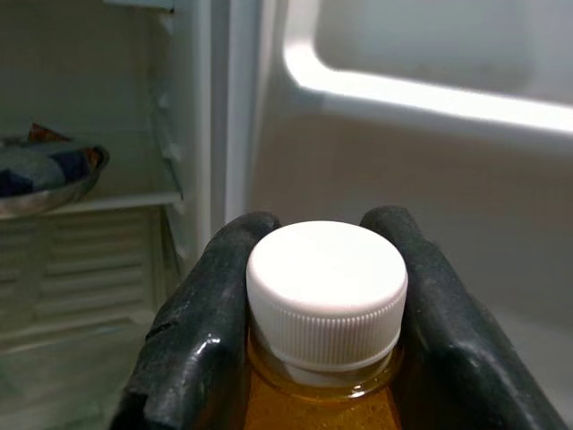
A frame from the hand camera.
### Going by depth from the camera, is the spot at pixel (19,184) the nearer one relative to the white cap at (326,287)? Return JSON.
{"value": false}

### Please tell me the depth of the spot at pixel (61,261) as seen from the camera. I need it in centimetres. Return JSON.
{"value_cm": 50.9}

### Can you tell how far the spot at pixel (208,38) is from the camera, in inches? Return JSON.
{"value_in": 8.9}

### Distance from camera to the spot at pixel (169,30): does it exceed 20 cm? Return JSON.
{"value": true}

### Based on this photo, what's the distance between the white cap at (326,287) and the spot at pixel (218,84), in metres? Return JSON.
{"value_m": 0.195}

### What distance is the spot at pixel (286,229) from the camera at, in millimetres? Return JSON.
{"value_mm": 76}

